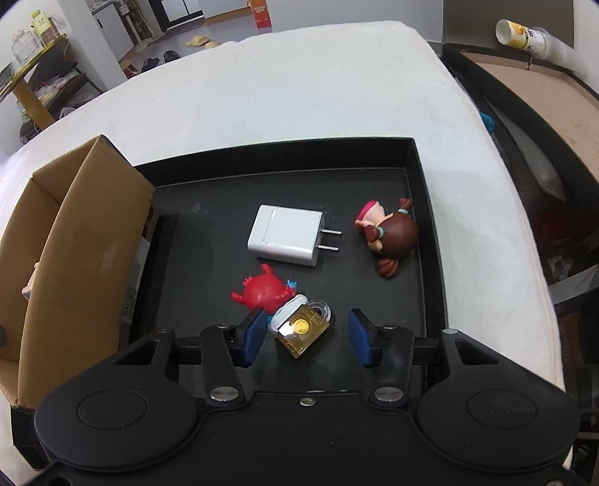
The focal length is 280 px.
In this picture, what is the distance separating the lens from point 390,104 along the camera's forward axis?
0.262 meters

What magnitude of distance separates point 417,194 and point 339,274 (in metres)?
0.081

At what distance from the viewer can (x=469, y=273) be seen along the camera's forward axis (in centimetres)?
16.8

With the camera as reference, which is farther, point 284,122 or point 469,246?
point 284,122

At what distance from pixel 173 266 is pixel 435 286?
0.195 metres

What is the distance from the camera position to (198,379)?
0.520 feet

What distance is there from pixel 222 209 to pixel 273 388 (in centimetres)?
14.8

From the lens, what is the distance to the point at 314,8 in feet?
3.300

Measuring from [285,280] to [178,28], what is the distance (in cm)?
321.5

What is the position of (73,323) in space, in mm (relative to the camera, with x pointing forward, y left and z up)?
(123, 145, -47)

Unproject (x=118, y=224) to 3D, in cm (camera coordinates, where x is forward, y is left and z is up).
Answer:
(16.7, 13.6, 1.7)

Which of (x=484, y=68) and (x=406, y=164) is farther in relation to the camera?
(x=484, y=68)

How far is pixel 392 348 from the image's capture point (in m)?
0.079

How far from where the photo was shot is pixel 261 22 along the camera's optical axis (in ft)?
4.844

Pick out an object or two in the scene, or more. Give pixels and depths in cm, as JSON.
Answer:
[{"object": "white plug charger", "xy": [286, 235], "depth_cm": 18.5}, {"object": "brown-haired doll figurine", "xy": [392, 235], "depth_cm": 16.7}, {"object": "small amber beer-mug charm", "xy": [301, 329], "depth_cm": 12.7}, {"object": "red crab toy", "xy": [263, 292], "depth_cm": 14.0}]

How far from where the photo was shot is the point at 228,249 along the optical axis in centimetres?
20.9

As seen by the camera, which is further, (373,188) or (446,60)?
(446,60)

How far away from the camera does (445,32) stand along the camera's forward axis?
38.9 centimetres
